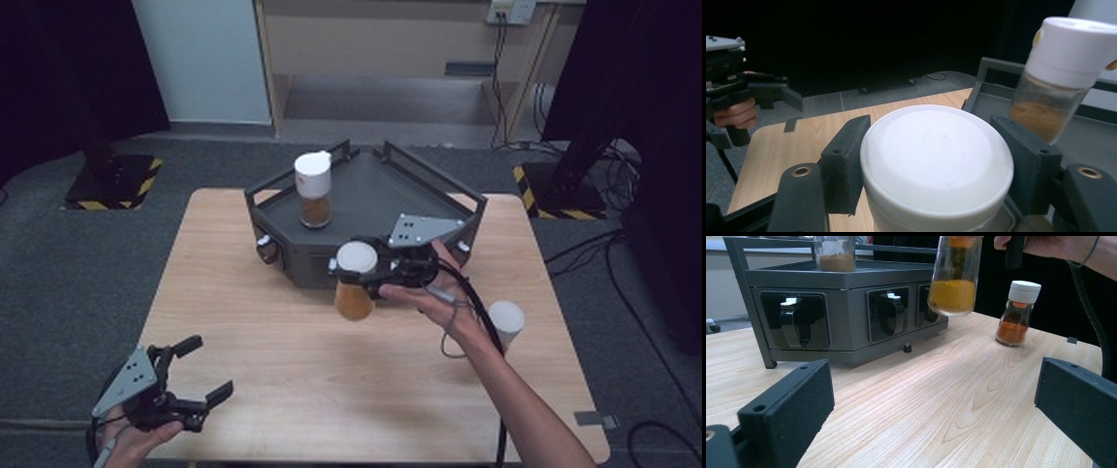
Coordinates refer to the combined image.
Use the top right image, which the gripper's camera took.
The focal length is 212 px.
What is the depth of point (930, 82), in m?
1.88
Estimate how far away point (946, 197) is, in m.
0.07
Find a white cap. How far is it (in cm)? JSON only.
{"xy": [937, 159], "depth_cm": 7.8}
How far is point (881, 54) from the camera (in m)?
1.47
